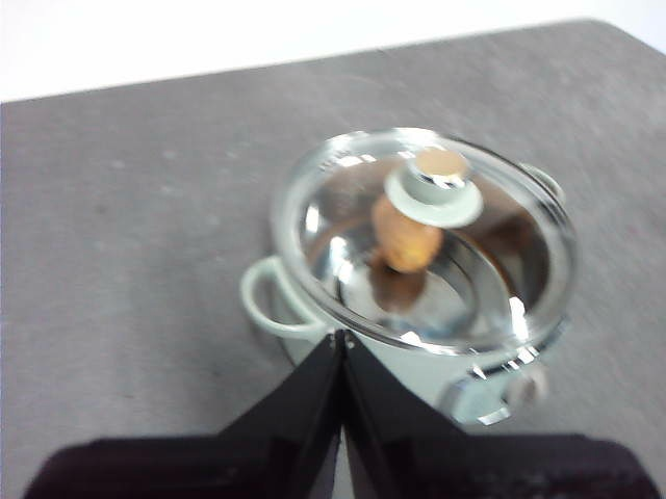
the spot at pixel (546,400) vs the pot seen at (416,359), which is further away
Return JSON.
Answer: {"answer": "spot at pixel (546,400)"}
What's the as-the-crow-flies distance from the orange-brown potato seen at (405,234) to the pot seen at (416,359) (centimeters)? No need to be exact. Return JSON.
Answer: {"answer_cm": 10}
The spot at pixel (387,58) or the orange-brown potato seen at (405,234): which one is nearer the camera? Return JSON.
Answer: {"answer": "orange-brown potato seen at (405,234)"}
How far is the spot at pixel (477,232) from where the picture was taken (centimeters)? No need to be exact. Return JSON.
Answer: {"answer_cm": 46}
